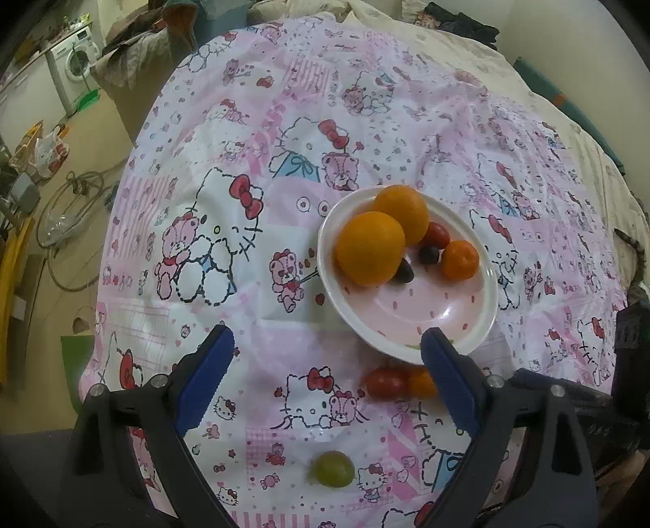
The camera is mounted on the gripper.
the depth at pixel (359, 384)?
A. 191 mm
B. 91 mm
A. 191 mm

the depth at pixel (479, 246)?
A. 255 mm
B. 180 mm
A. 255 mm

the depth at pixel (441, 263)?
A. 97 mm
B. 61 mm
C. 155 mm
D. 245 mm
D. 245 mm

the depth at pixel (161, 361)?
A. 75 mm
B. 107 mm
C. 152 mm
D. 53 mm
C. 152 mm

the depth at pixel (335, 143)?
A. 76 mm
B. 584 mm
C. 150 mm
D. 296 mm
D. 296 mm

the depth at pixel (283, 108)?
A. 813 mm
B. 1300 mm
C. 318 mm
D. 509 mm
C. 318 mm

